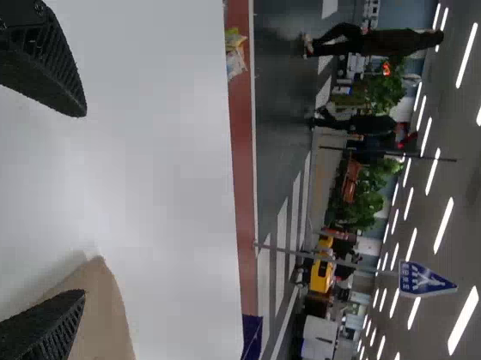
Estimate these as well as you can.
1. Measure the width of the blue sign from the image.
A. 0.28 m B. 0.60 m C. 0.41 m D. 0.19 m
C. 0.41 m
